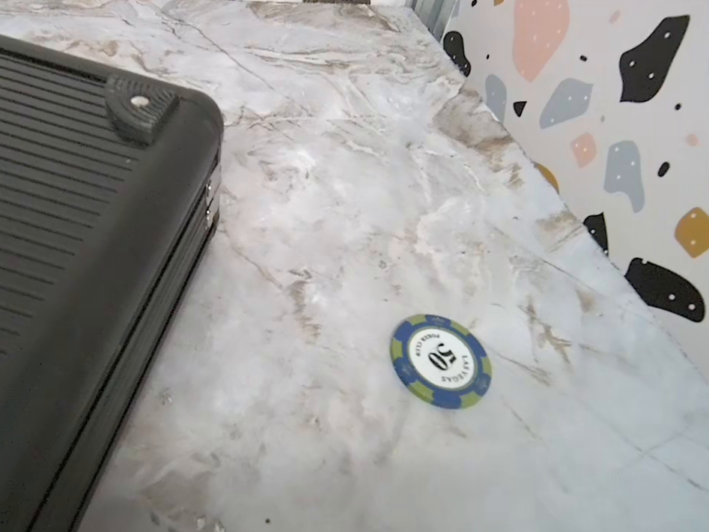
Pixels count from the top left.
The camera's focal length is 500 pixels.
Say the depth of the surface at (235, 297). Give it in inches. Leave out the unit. 7.9
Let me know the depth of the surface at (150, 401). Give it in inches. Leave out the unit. 6.3
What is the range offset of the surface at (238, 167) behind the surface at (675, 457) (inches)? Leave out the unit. 1.7
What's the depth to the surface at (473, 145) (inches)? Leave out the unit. 12.7
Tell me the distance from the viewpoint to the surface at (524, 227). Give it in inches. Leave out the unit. 11.1
